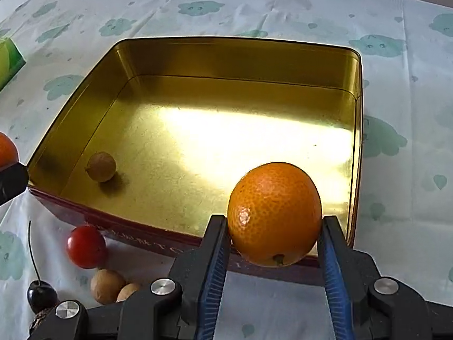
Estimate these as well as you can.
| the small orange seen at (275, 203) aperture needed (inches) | 1.3 |
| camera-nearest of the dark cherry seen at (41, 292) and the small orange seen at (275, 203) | small orange |
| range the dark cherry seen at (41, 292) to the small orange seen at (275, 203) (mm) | 189 |
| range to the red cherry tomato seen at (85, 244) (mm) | 185 |
